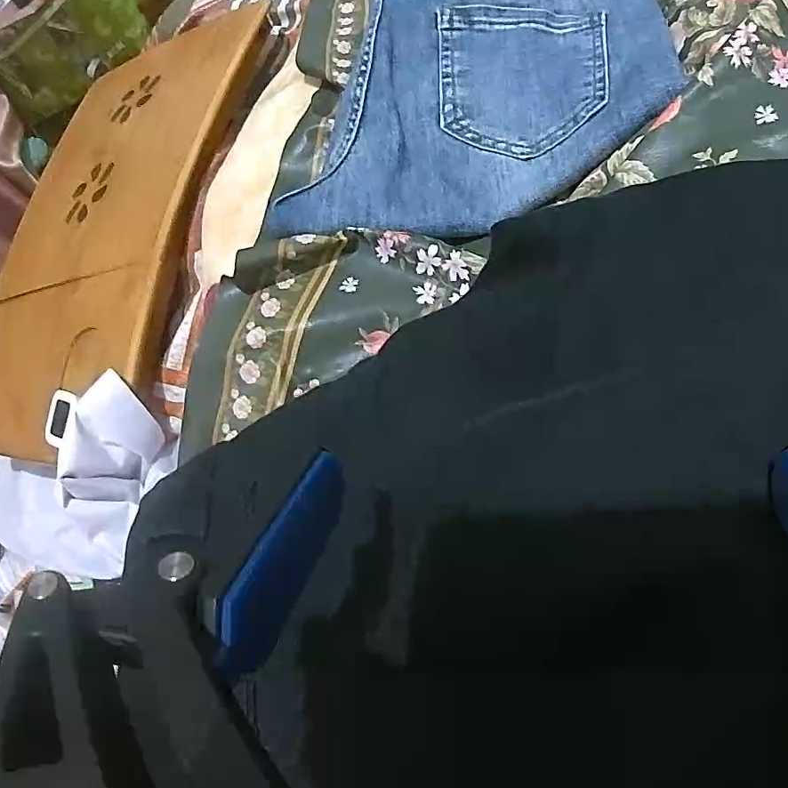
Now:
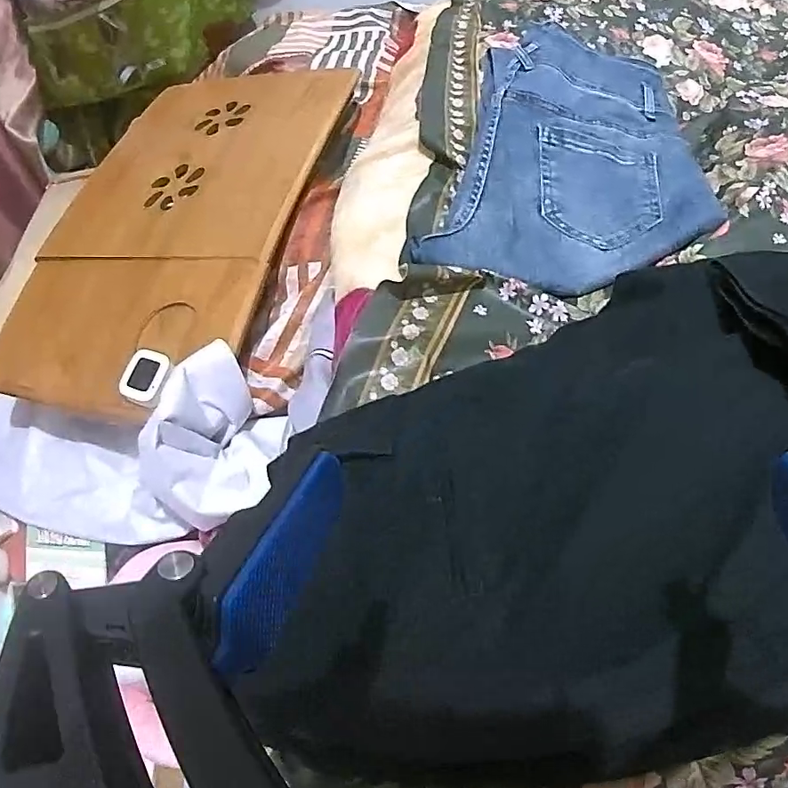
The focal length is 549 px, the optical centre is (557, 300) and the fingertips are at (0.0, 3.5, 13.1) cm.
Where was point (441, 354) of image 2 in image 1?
[298, 360]
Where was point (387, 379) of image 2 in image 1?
[239, 403]
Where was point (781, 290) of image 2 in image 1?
[736, 234]
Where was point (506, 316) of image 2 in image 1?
[384, 287]
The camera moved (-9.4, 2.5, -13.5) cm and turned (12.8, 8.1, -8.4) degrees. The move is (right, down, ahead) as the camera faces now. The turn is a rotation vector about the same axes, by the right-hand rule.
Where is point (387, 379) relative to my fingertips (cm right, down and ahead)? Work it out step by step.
Same point in image 1: (239, 403)
Lens distortion: too large to triangulate
Depth ≈ 33.4 cm
Right of the camera ≈ -10.8 cm
Down from the camera ≈ 5.0 cm
From the fingertips = (right, down, depth) − fingertips = (-10.8, 5.0, 33.4) − (0.0, 3.5, 13.1) = (-10.8, 1.5, 20.3) cm
Would the fingertips close on that exact spot? no
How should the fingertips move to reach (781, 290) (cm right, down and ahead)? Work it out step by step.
Same point in image 1: (736, 234)
Lens distortion: too large to triangulate
Depth ≈ 27.9 cm
Right of the camera ≈ 12.1 cm
Down from the camera ≈ -0.6 cm
From the fingertips = (right, down, depth) − fingertips = (12.1, -0.6, 27.9) − (0.0, 3.5, 13.1) = (12.1, -4.1, 14.8) cm
Would the fingertips close on that exact spot? no
